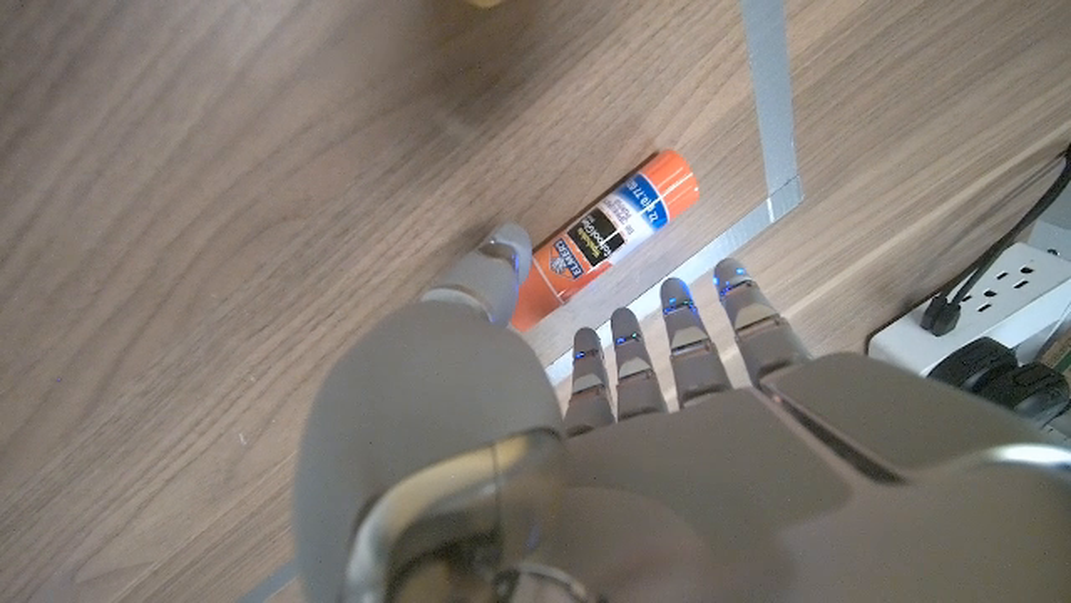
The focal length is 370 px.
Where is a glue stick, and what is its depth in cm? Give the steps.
Position in the image: (578, 253)
Edges: (580, 218), (614, 262)
Apparent size = √((614 - 580)² + (262 - 218)²) = 56 px
Physical size ≈ 2.5 cm
Distance from the camera = focal length · physical size / apparent size = 370 · 2.5 / 56 = 16.5 cm
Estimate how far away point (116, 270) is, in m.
0.14
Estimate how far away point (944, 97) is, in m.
0.21
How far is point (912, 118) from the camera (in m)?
0.21
